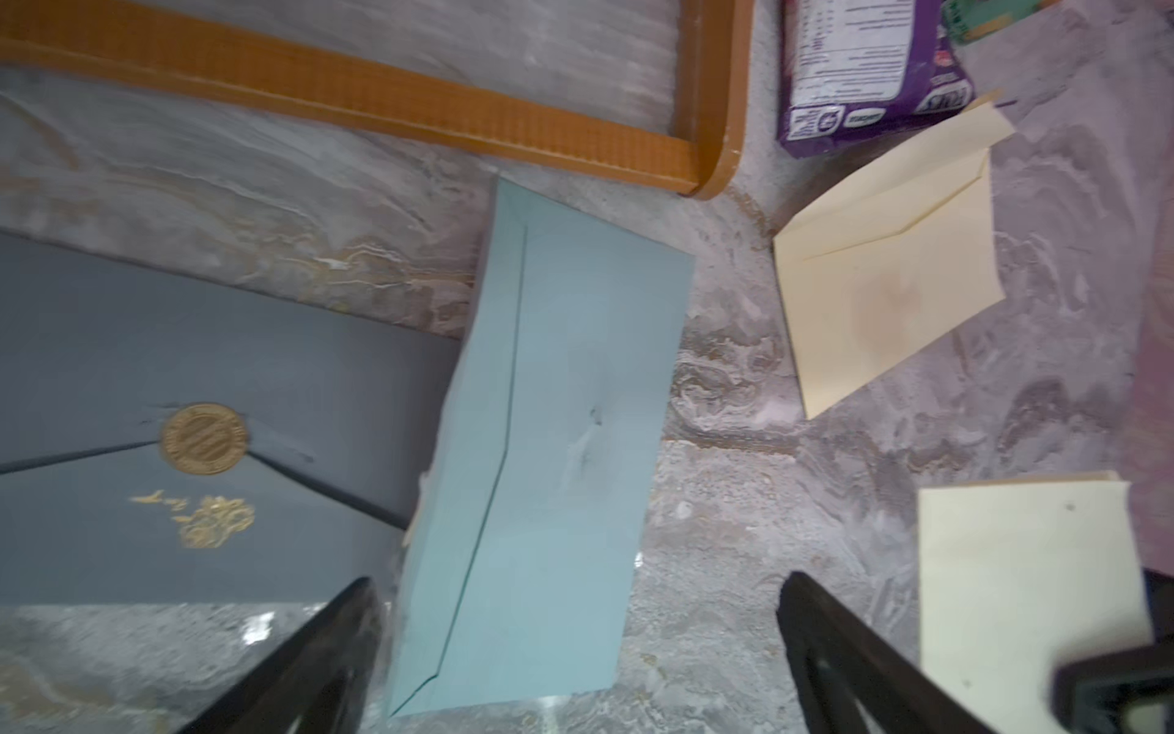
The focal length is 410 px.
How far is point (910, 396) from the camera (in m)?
0.30
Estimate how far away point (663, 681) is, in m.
0.24
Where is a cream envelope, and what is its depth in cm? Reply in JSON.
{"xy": [886, 253], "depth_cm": 27.6}
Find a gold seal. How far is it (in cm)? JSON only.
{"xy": [205, 434], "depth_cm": 14.8}
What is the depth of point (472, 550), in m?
0.19
